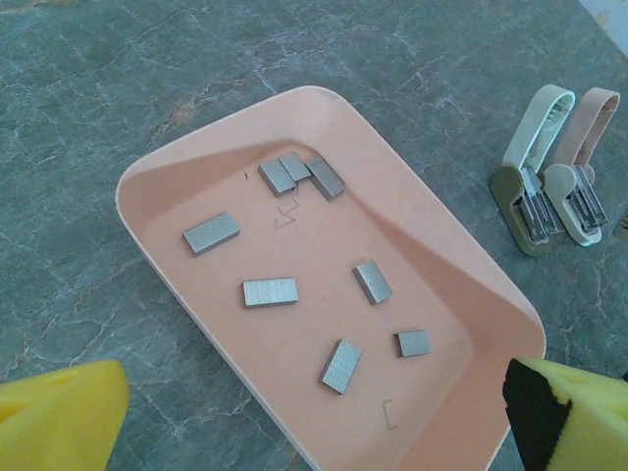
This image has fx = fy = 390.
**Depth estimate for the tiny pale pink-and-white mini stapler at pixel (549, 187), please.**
about 30.3 centimetres

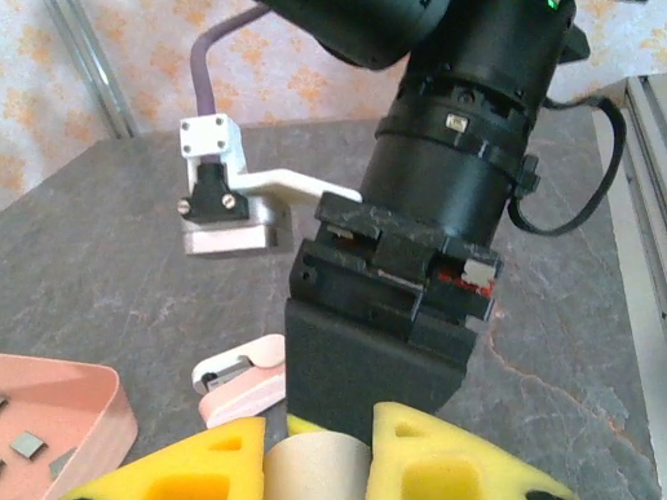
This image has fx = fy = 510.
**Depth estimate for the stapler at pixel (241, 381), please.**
about 30.0 centimetres

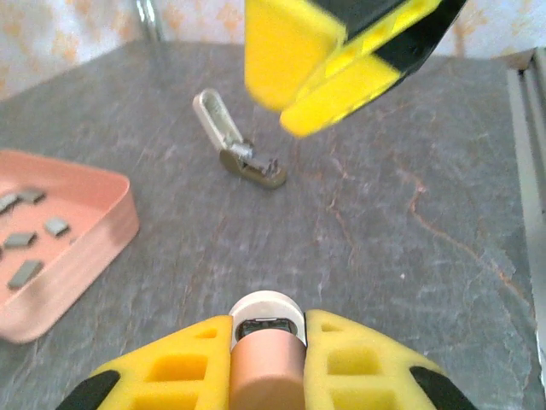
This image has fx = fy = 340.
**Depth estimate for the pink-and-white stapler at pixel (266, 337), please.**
about 8.0 centimetres

